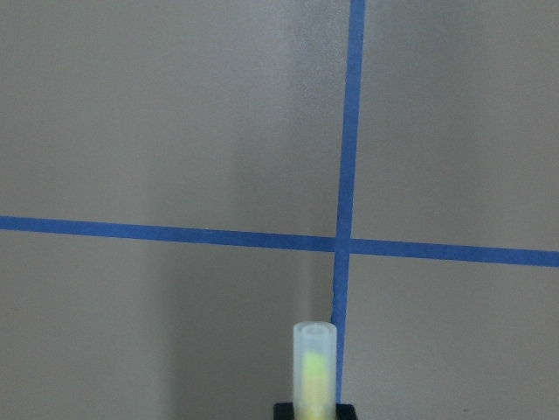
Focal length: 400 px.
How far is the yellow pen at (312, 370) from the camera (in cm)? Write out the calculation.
Actual size ≈ 1.6 cm
Edge pixels: (294, 370), (336, 371)
Apparent size = √((336 − 294)² + (371 − 370)²) = 42 px
Distance from the camera = focal length × actual size / apparent size = 400 × 1.6 / 42 = 15.2 cm
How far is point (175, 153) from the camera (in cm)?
28.4
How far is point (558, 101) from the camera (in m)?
0.258
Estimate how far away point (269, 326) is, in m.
0.277
